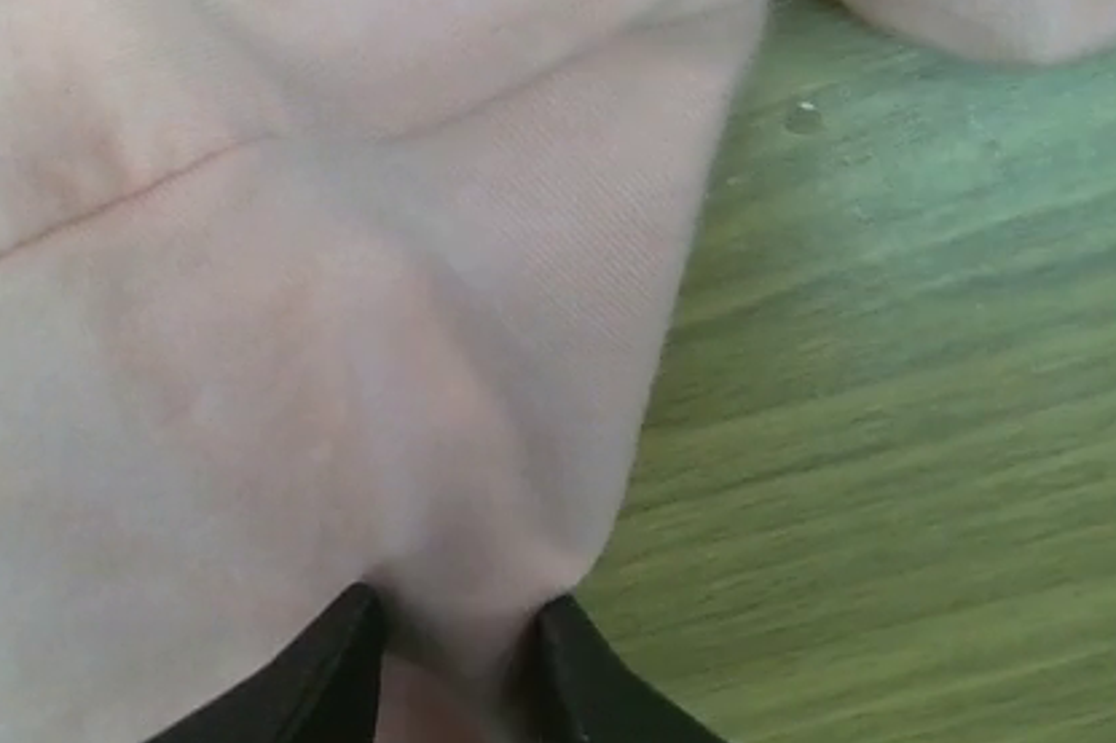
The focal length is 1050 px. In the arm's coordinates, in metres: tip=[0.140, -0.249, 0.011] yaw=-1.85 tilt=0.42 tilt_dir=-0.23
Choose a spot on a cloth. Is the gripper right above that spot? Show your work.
Cloth: pixel (164, 218)
Going straight down, the gripper lands at: (453, 611)
Gap right in the picture ≈ -0.032 m
Gap up in the picture ≈ 0.055 m
Picture right, in the arm's axes = (cos(yaw), sin(yaw)) = (cos(-1.85), sin(-1.85)) = (-0.276, -0.961)
Picture up, in the arm's axes = (-sin(yaw), cos(yaw)) = (0.961, -0.276)
Move = gap right × picture right + gap up × picture up = -0.032 × (-0.276, -0.961) + 0.055 × (0.961, -0.276) = (0.062, 0.016) m
New position = tip + move = (0.140, -0.249) + (0.062, 0.016) = (0.202, -0.233) m
Distance to move = √(0.062² + 0.016²) = 0.064 m
Lined up (within 0.02 m)? 0.064 ≥ 0.02, so no
